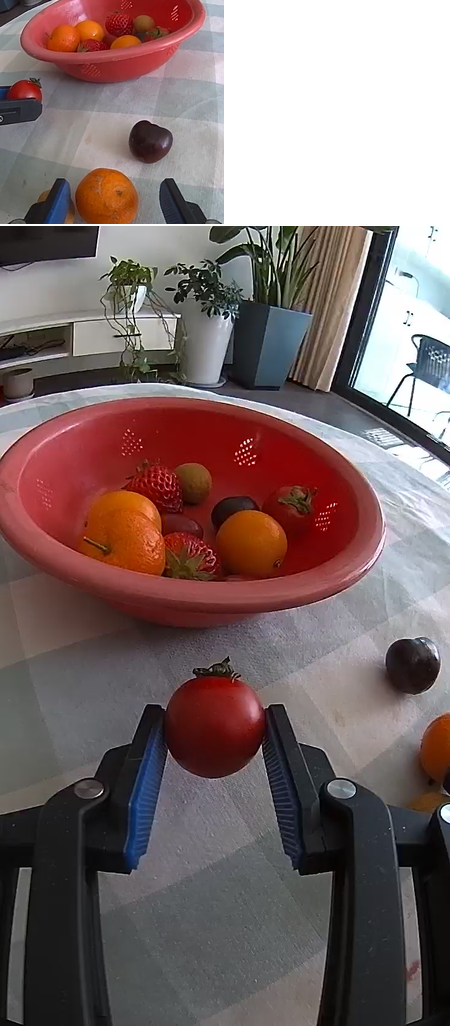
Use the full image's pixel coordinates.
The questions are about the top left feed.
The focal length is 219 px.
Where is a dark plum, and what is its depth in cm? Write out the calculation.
Pixel: (151, 141)
Endpoints: (129, 135), (168, 151)
Apparent size = √((168 - 129)² + (151 - 135)²) = 42 px
Physical size ≈ 2.9 cm
Depth = focal length · physical size / apparent size = 219 · 2.9 / 42 = 15.1 cm
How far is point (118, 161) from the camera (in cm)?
16.0
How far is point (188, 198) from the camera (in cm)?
13.4
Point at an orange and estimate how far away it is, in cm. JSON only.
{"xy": [107, 198], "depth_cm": 11.7}
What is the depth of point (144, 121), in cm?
15.2
